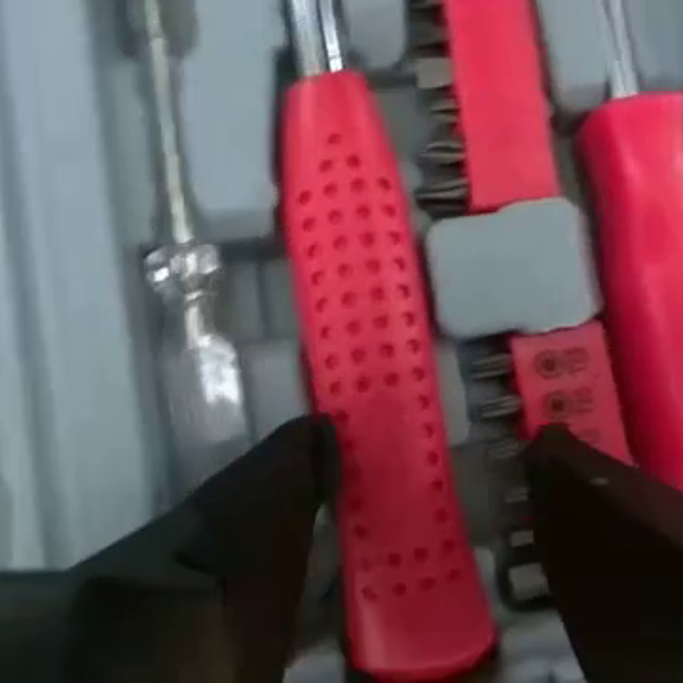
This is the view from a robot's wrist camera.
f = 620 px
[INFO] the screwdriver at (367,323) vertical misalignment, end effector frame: up 1 inch
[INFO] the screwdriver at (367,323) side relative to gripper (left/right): left
